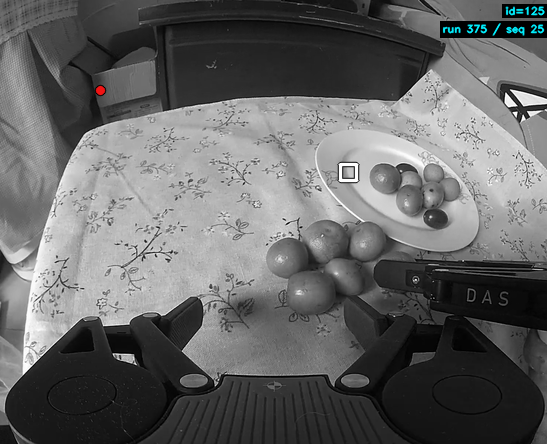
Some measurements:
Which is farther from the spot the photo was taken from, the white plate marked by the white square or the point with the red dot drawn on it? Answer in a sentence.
Between the white plate marked by the white square and the point with the red dot drawn on it, the greater distance from the camera belongs to the point with the red dot drawn on it.

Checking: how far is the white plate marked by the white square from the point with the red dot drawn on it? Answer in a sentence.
distance from the white plate marked by the white square to the point with the red dot drawn on it is roughly 0.457 m

